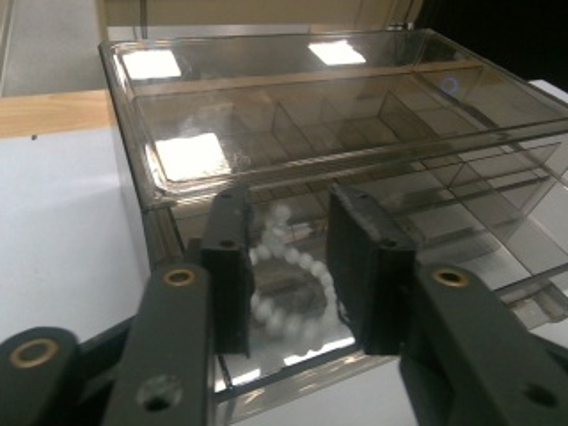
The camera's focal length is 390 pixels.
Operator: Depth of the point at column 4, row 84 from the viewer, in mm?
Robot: 1460 millimetres from the camera.
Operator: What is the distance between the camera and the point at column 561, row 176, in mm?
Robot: The point at column 561, row 176 sits about 229 millimetres away.
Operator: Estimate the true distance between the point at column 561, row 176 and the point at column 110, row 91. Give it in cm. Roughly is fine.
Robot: Approximately 24 centimetres.
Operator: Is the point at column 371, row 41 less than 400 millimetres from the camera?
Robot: Yes.
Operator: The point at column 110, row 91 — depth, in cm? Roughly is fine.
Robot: 16 centimetres from the camera.
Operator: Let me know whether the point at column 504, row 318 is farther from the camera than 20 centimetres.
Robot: No.
